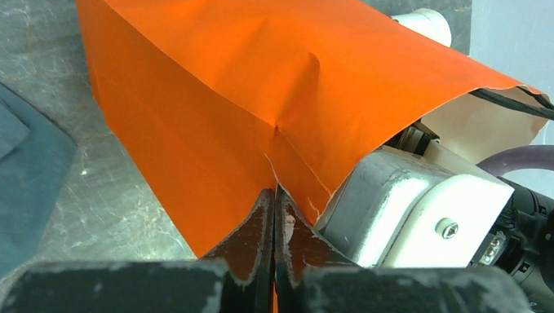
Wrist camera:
Tell me the distance from the viewpoint to the surface at 276,179. I need it in cm. Answer: It's about 13.8 cm away.
What's the z-distance of the surface at 19,236 from the camera? I need it in cm. Answer: The depth is 27.6 cm.
What's nearer the camera in this picture, the surface at 42,46 or the surface at 541,284? Answer: The surface at 541,284 sits closer.
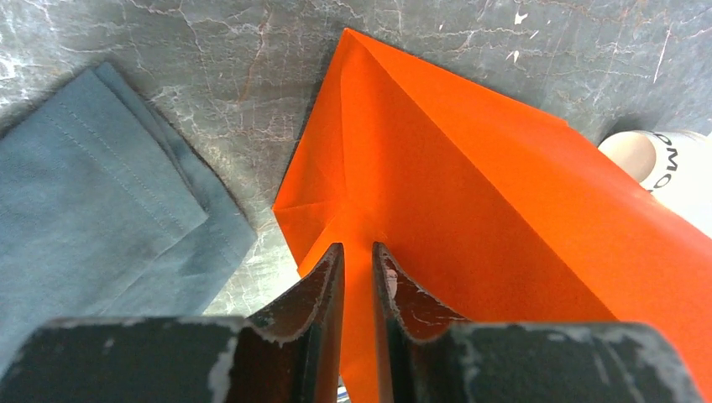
Tell me the distance from the viewpoint to the surface at 360,31. I need it in cm. Answer: It's about 17.7 cm away.
What's the z-distance of the surface at 609,36 from the camera? I need it in cm. Answer: The depth is 28.7 cm.
What's nearer the camera in this picture, the surface at 102,150 or the surface at 488,29? Answer: The surface at 102,150 sits closer.
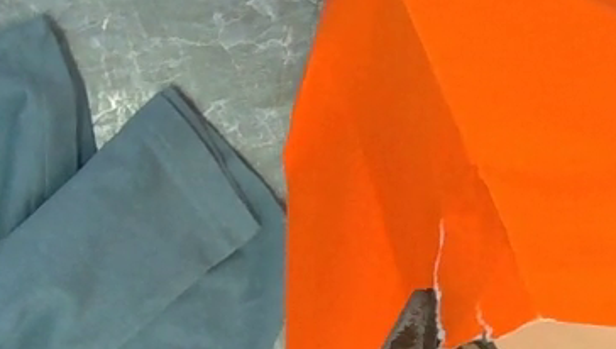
Tell me the distance from the viewpoint to the surface at 33,7. I need it in cm. Answer: It's about 37.2 cm away.
What's the z-distance of the surface at 207,24 from the camera? I need it in cm. Answer: The depth is 37.7 cm.
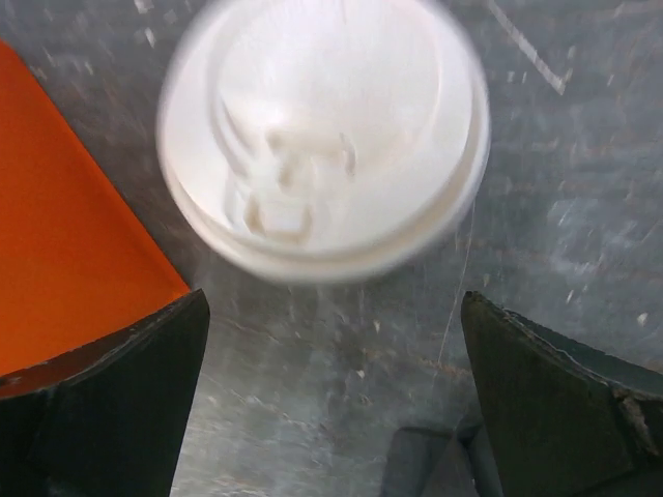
Tell me the distance from the viewpoint to the surface at 471,416. I need it in cm. Answer: It's about 20.6 cm away.
What's the z-distance of the surface at 601,110 from the camera? I need it in cm. Answer: The depth is 22.8 cm.
